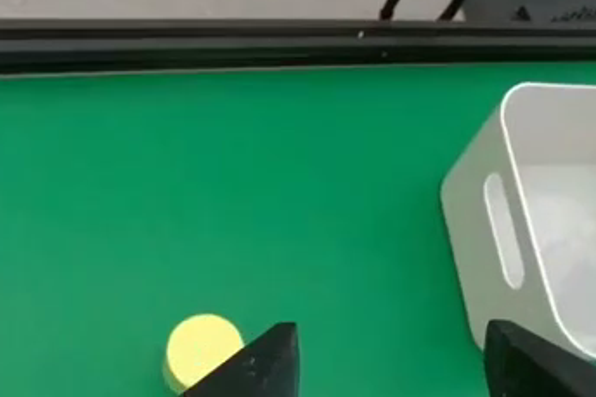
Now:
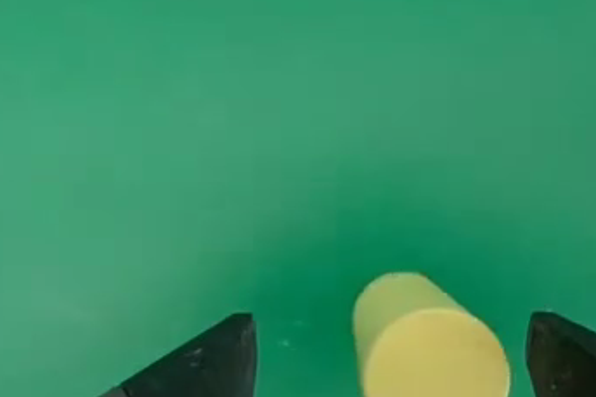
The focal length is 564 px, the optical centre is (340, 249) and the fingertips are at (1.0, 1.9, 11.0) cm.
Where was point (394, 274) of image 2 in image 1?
[198, 316]
